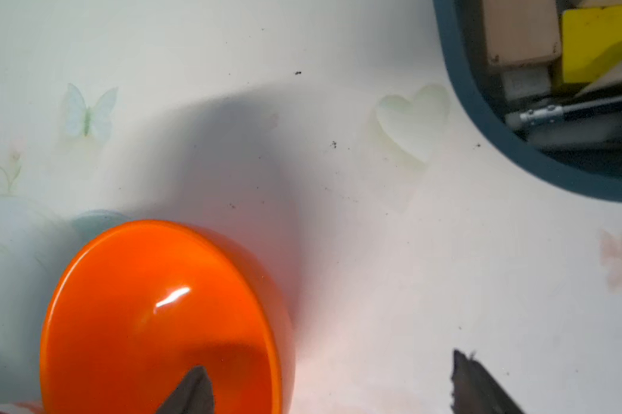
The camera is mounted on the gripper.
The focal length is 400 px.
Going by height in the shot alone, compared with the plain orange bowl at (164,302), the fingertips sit lower.
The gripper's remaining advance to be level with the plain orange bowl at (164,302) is 85 millimeters.
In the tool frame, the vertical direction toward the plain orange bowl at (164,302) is down.
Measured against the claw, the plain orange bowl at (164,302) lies left.
